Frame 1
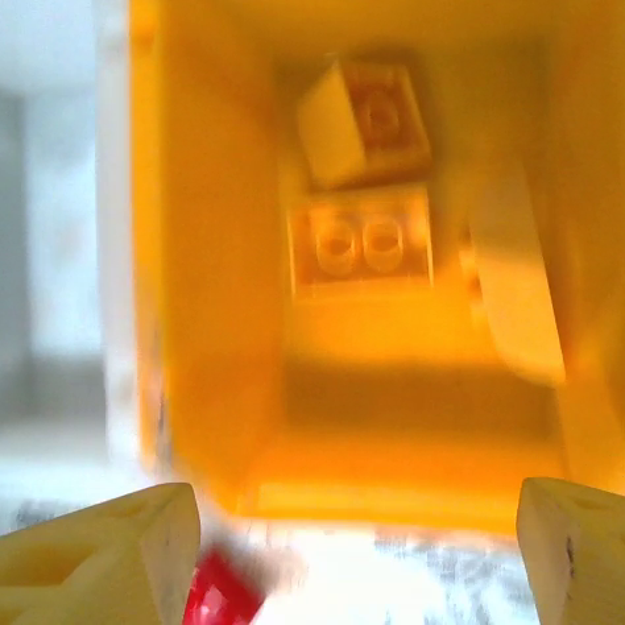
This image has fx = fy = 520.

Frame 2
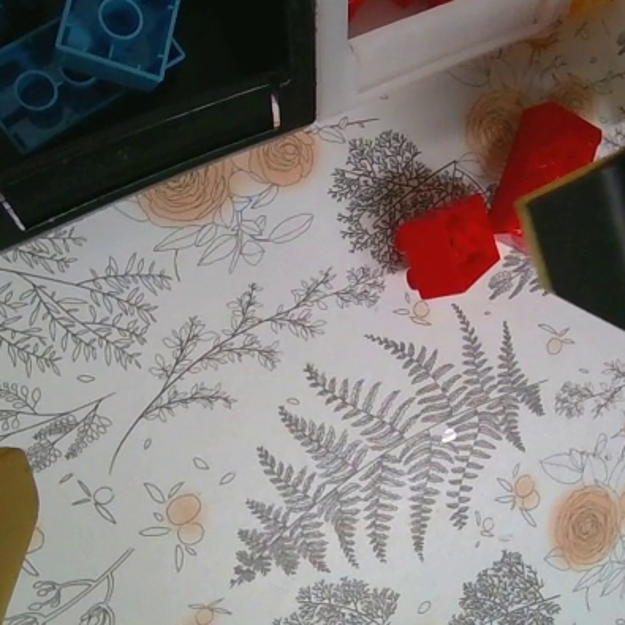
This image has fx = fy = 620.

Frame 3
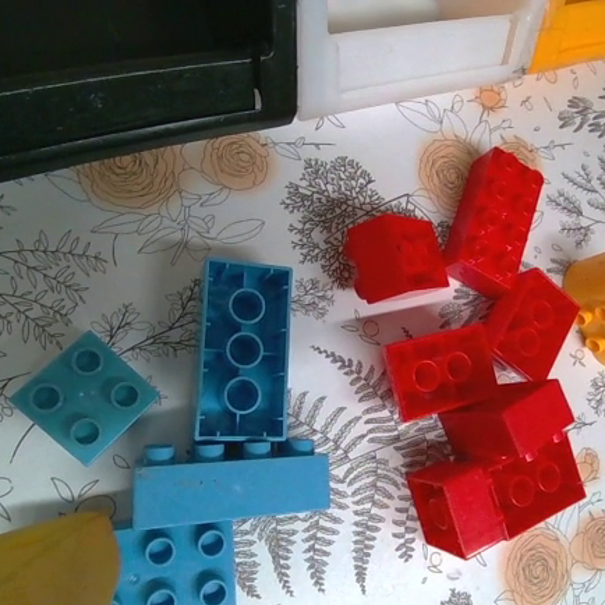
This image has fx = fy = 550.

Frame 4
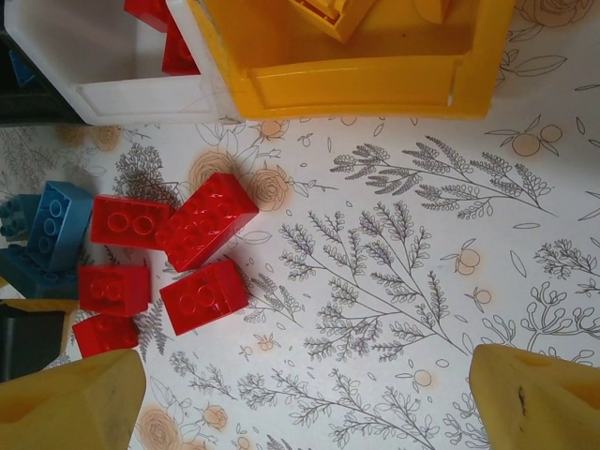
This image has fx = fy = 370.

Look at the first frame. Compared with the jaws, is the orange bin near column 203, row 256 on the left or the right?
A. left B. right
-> A
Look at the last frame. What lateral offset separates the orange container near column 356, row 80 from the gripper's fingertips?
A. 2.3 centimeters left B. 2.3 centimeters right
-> B
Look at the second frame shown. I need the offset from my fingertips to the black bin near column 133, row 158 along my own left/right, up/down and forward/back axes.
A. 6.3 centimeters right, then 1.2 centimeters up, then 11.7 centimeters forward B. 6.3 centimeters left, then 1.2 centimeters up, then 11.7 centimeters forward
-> B
